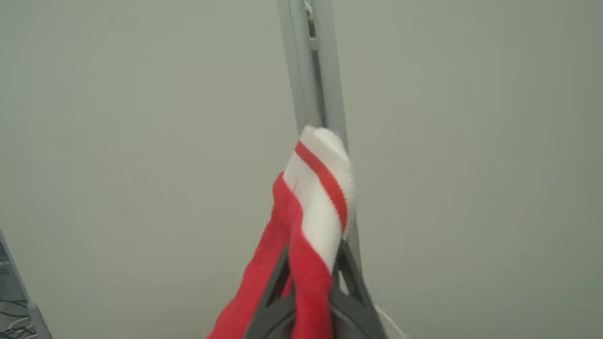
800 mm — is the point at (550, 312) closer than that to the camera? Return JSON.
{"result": true}

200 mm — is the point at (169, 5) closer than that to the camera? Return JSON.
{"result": false}

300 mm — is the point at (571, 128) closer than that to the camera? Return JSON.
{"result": false}

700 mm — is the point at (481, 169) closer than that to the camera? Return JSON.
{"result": true}

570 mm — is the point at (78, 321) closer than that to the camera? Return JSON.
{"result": false}

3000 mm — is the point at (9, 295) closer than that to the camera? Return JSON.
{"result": true}

